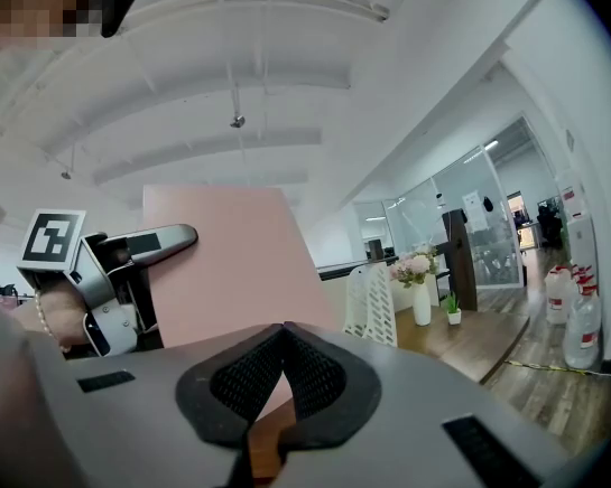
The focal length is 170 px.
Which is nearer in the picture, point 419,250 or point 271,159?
point 419,250

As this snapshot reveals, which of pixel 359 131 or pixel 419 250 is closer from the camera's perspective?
pixel 419 250

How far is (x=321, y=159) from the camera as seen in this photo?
359.5 cm

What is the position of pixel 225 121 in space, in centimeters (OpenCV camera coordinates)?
(-132.7, -213.2, 232.0)

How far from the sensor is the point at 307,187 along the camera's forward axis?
4.820 meters

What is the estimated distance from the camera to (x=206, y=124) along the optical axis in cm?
225.0

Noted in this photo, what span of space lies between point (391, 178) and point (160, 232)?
428.7 cm

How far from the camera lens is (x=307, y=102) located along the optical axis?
92.58 inches

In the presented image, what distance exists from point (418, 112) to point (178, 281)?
2082mm

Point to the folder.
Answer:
(225, 270)

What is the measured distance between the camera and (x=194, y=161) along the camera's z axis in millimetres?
2991

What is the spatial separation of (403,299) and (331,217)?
3.371 m

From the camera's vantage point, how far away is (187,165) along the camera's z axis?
9.859 ft

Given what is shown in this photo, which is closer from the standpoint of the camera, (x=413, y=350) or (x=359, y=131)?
(x=413, y=350)

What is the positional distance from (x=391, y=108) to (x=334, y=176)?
1735 millimetres

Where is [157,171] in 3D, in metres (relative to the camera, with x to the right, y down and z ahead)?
(-3.333, -1.660, 2.819)

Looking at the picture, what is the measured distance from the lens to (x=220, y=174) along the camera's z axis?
3.669m

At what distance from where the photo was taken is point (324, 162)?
11.385 ft
